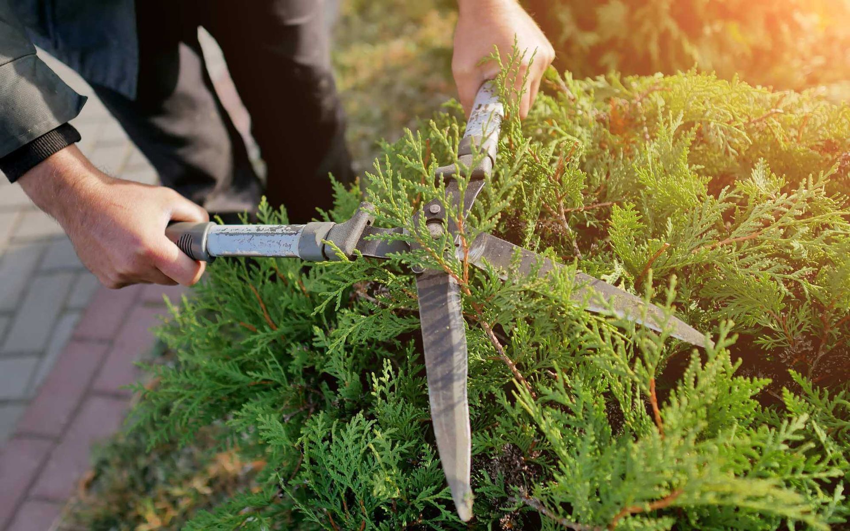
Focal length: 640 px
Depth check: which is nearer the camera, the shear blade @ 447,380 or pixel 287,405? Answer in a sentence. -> Measured from the camera, the closer of the shear blade @ 447,380 and pixel 287,405 is the shear blade @ 447,380.
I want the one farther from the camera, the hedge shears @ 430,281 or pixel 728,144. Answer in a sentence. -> Of the hedge shears @ 430,281 and pixel 728,144, the one with the larger depth is pixel 728,144.
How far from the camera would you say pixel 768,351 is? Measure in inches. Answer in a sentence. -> Along the camera's viewing axis, pixel 768,351 is 25.2 inches out.
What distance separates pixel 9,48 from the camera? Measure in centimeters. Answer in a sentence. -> The camera sees pixel 9,48 at a depth of 74.2 centimeters.
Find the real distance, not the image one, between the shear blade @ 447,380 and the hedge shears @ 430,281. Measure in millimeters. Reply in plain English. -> Straight-line distance, the shear blade @ 447,380 to the hedge shears @ 430,281: 94 millimeters.
